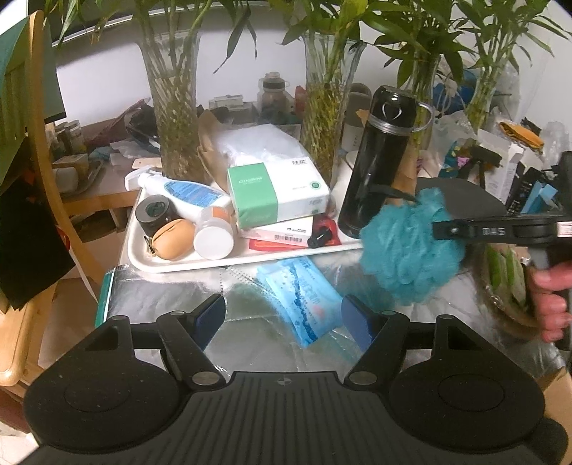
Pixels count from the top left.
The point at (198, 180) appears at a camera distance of 0.434 meters.
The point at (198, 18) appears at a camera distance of 0.260 meters.
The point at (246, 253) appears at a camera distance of 0.374 meters.
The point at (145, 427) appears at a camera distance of 0.040 meters.
